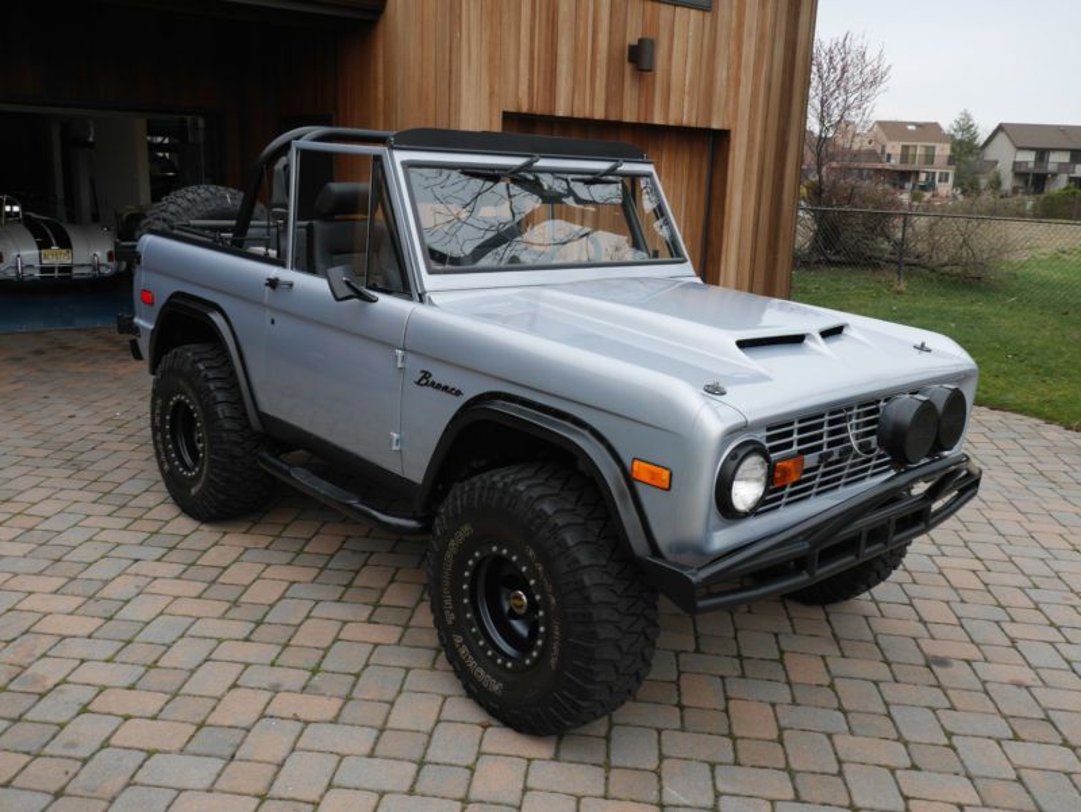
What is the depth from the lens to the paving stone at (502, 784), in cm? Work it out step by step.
Edges: (472, 776), (523, 785)
Actual span parallel to the image plane: about 16.2 cm
Span in the image = sqrt((523 - 472)^2 + (785 - 776)^2) = 52 px
Focal length: about 990 px
Distance = focal length * actual span / span in the image = 990 * 16.2 / 52 = 308.4 cm
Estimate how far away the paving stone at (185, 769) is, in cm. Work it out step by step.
Edges: (141, 769), (216, 775)
Actual span parallel to the image plane: about 23.5 cm
Span in the image = sqrt((216 - 141)^2 + (775 - 769)^2) = 75 px
Distance = focal length * actual span / span in the image = 990 * 23.5 / 75 = 310.2 cm
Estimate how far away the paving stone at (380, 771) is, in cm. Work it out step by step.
Edges: (336, 771), (414, 777)
Actual span parallel to the image plane: about 24.4 cm
Span in the image = sqrt((414 - 336)^2 + (777 - 771)^2) = 78 px
Distance = focal length * actual span / span in the image = 990 * 24.4 / 78 = 309.7 cm
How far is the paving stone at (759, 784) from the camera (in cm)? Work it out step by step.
Edges: (715, 779), (792, 786)
Actual span parallel to the image plane: about 24.6 cm
Span in the image = sqrt((792 - 715)^2 + (786 - 779)^2) = 77 px
Distance = focal length * actual span / span in the image = 990 * 24.6 / 77 = 316.3 cm
